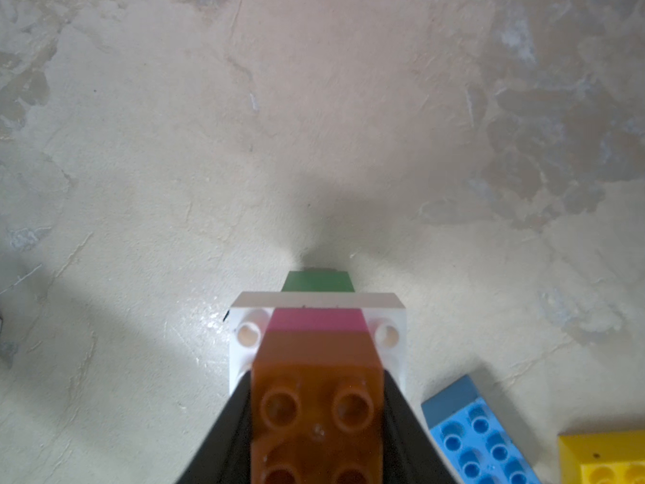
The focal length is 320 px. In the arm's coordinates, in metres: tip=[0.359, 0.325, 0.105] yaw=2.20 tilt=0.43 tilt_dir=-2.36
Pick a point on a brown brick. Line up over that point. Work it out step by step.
Brown brick: at (316, 417)
Going straight down, the gripper lands at: (319, 393)
Error right in the image: about 0.000 m
Error up in the image: about 0.000 m
Image right, in the arm's axes = (cos(yaw), sin(yaw)) = (cos(2.20), sin(2.20)) = (-0.589, 0.808)
Image up, in the arm's axes = (-sin(yaw), cos(yaw)) = (-0.808, -0.589)
Move = error right * image right + error up * image up = 0.000 * (-0.589, 0.808) + 0.000 * (-0.808, -0.589) = (0.000, 0.000) m
New position = tip + move = (0.359, 0.325) + (0.000, 0.000) = (0.359, 0.325) m
Distance to move = sqrt(0.000^2 + 0.000^2) = 0.000 m
Lined up to begin with (within 0.02 m)? 0.000 < 0.02, so yes
